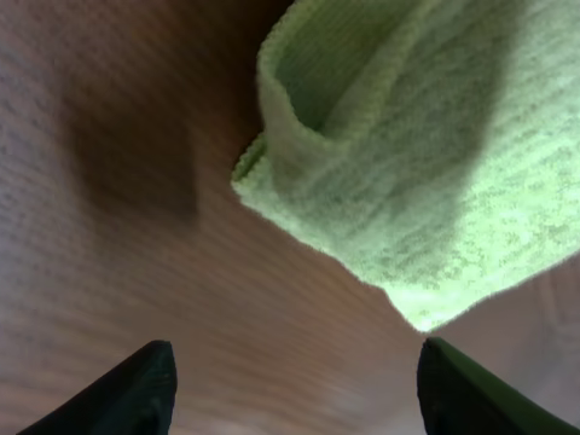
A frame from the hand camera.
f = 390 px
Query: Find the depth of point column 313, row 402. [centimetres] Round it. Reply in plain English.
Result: Point column 313, row 402 appears at a camera distance of 22 centimetres.
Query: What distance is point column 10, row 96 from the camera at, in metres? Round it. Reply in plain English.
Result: Point column 10, row 96 lies at roughly 0.09 metres from the camera.
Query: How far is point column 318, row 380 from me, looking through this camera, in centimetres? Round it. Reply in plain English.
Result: The camera is separated from point column 318, row 380 by 21 centimetres.
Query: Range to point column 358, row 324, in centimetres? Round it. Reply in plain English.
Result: In this image, the depth of point column 358, row 324 is roughly 21 centimetres.
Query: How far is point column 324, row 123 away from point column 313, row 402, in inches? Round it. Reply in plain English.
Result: The direct distance between point column 324, row 123 and point column 313, row 402 works out to 7 inches.
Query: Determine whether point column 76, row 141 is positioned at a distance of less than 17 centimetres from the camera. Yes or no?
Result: yes
